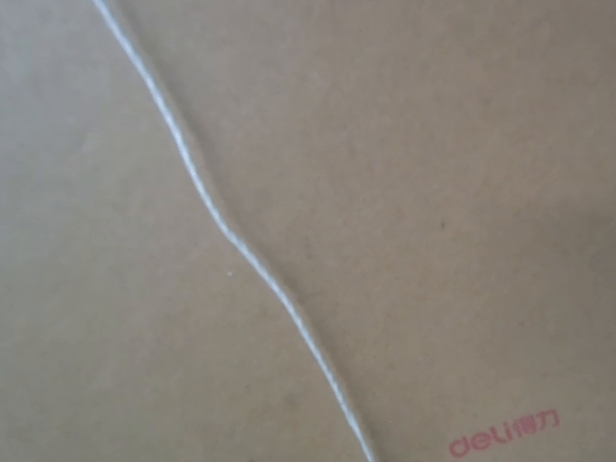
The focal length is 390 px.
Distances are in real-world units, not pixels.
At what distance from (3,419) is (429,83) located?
12.4 cm

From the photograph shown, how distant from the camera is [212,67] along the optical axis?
0.280 ft

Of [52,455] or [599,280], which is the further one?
[52,455]

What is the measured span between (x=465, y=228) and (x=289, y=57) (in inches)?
1.93

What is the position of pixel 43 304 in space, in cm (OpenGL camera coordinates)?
(-6.1, -1.7, -9.7)

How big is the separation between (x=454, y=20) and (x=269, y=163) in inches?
1.80

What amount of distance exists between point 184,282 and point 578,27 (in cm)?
9.6

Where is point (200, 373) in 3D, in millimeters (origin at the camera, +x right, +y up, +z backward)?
(-25, -32, -93)

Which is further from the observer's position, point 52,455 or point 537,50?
point 52,455

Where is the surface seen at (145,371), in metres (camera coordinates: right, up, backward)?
(-0.038, -0.032, -0.095)

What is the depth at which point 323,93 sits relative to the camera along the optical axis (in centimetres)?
8.3

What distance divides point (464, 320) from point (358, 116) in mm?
48

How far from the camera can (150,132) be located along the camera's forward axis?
0.292 ft

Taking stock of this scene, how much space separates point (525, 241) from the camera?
0.265 feet

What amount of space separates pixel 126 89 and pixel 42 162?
24mm

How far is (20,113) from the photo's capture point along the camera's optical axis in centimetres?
9.2

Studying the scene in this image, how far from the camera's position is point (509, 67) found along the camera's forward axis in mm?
79

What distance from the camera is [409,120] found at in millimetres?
82

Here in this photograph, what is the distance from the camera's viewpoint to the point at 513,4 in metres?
0.078

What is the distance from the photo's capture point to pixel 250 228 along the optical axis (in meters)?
0.088
